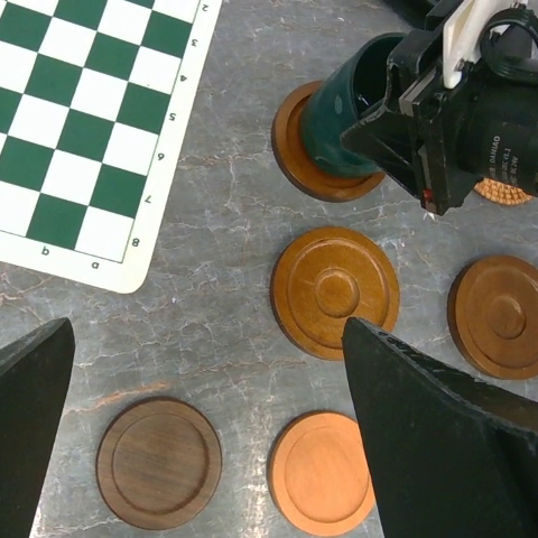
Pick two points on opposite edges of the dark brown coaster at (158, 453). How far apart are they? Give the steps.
Physical span ≈ 8.7 cm
Edge pixels: (105, 437), (213, 491)
Apparent span = √((213 − 105)² + (491 − 437)²) = 121 px
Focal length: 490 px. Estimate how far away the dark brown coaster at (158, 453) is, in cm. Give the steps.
Distance from the camera = focal length × physical span / apparent span = 490 × 8.7 / 121 = 35.2 cm
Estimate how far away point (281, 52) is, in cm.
43.4
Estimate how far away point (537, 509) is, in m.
0.062
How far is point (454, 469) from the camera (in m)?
0.082
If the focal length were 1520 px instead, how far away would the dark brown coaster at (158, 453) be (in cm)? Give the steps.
Distance from the camera = focal length × physical span / apparent span = 1520 × 8.7 / 121 = 109.3 cm
